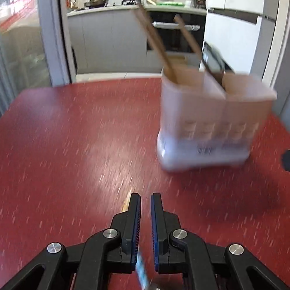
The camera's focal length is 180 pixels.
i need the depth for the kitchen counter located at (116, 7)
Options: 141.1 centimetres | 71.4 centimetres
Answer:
141.1 centimetres
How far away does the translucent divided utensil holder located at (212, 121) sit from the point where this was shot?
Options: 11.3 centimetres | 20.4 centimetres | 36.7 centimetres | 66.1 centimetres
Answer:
20.4 centimetres
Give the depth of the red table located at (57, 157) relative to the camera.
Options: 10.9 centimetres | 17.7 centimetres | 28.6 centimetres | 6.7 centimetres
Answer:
28.6 centimetres
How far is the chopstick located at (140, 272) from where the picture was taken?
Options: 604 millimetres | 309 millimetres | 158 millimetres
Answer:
158 millimetres
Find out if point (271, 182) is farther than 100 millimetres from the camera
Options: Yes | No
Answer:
Yes
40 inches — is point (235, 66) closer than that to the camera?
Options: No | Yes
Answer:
Yes
